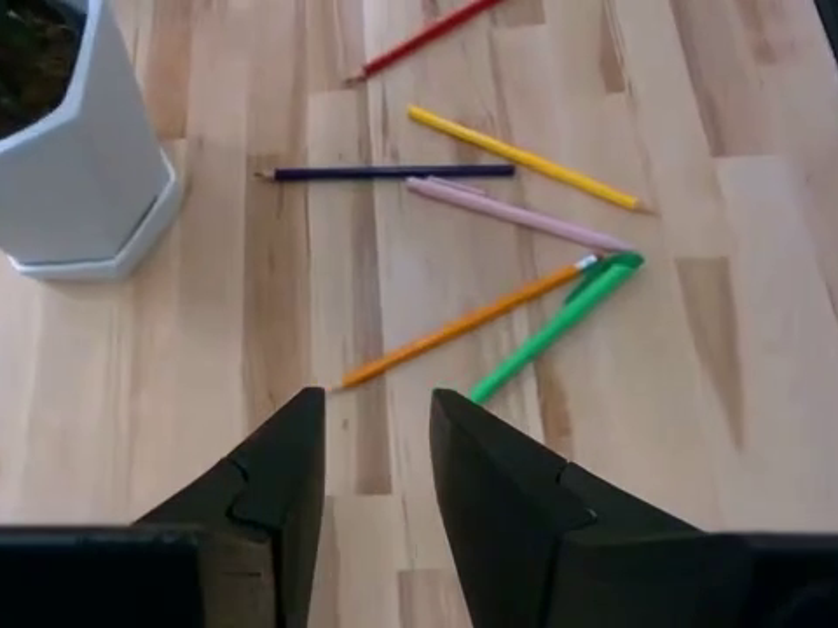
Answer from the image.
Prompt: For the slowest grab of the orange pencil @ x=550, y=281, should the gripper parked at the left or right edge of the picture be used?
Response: left

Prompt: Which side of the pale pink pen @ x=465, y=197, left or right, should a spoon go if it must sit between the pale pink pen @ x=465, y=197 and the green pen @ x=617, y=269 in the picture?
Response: right

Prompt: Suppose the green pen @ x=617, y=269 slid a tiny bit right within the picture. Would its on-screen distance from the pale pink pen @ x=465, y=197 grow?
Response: yes

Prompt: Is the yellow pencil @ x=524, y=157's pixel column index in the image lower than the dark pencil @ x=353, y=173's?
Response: no

